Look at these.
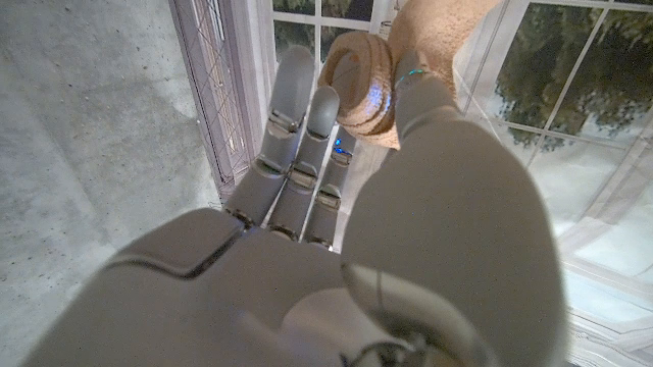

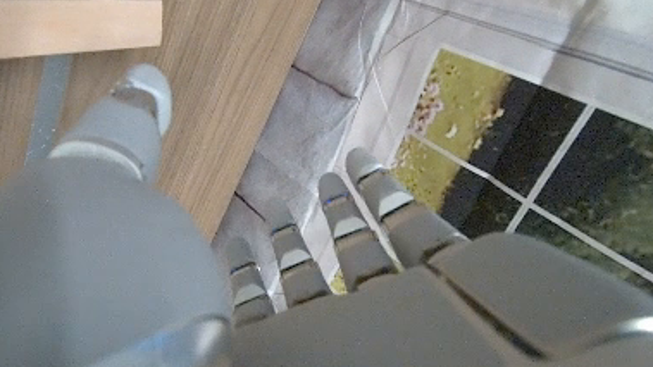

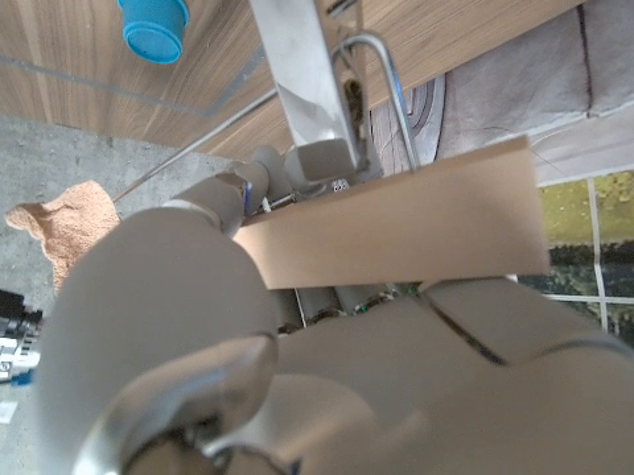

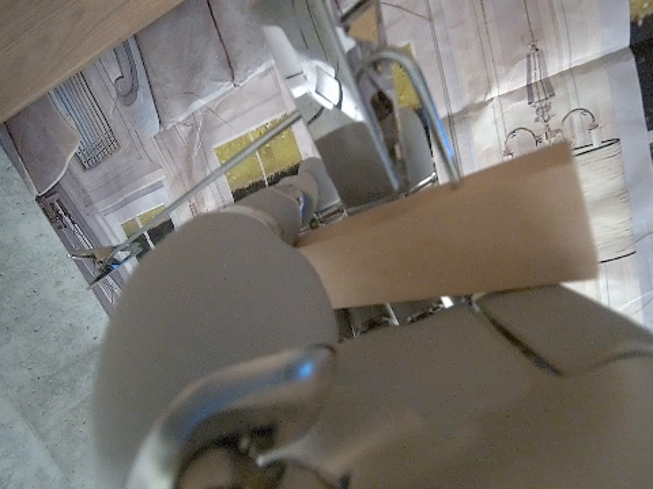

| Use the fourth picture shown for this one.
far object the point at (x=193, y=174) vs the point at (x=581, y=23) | the point at (x=193, y=174) |
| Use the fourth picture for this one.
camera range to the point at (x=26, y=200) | 81.1 centimeters |
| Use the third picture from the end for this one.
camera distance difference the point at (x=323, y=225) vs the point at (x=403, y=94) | 6.1 centimeters |
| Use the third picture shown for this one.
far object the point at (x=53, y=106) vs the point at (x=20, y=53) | the point at (x=53, y=106) |
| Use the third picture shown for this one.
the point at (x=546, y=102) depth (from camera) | 39.8 centimeters |
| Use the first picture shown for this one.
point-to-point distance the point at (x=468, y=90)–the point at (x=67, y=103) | 65.9 centimeters |
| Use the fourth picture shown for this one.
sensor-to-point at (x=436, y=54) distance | 34.0 centimeters |
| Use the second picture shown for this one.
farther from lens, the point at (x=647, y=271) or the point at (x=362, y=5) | the point at (x=362, y=5) |
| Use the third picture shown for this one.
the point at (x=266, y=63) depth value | 43.3 centimeters |
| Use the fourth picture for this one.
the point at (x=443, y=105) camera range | 34.4 centimeters |
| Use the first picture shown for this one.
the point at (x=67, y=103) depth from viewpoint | 39.4 centimeters |
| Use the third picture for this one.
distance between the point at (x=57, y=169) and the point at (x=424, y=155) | 74.1 centimeters |
